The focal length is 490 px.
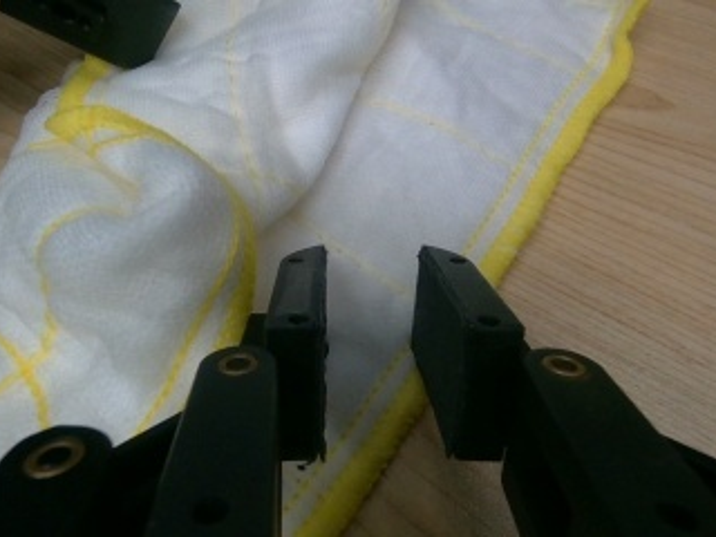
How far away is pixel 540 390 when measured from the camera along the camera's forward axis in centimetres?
6.3

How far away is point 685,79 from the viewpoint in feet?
0.505

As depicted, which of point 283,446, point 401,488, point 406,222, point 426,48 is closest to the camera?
point 283,446

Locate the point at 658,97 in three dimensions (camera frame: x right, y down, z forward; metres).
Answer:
(0.089, -0.051, 0.150)

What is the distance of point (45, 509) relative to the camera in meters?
0.048

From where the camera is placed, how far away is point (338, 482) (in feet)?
0.319

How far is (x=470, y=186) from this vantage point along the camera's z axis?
0.435ft

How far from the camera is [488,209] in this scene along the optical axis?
0.424 ft

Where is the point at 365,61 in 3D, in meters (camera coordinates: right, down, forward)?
(0.002, -0.060, 0.141)

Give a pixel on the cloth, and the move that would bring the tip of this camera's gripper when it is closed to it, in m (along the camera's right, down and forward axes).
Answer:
(321, 135), offset (-0.011, -0.042, 0.016)

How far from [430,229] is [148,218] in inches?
2.74

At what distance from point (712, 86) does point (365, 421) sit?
145 mm

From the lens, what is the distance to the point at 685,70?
156 mm

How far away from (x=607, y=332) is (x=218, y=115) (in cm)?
10.1

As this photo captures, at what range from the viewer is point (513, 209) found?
0.424 feet

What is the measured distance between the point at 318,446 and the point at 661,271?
0.313ft

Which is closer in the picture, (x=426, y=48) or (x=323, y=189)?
(x=323, y=189)

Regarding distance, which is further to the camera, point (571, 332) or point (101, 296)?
point (571, 332)
